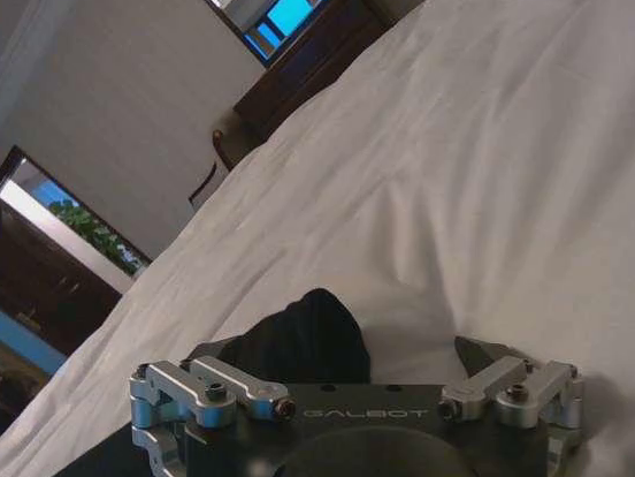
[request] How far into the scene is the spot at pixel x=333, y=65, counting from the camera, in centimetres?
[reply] about 285.9 centimetres
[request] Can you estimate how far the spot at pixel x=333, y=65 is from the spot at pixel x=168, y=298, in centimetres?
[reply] about 255.5 centimetres
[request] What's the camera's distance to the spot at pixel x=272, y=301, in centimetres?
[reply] about 34.1 centimetres
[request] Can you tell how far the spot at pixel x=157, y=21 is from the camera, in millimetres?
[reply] about 3419 millimetres
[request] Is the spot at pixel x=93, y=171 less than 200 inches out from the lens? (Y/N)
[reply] Y
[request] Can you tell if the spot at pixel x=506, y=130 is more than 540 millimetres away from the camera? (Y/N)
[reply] N
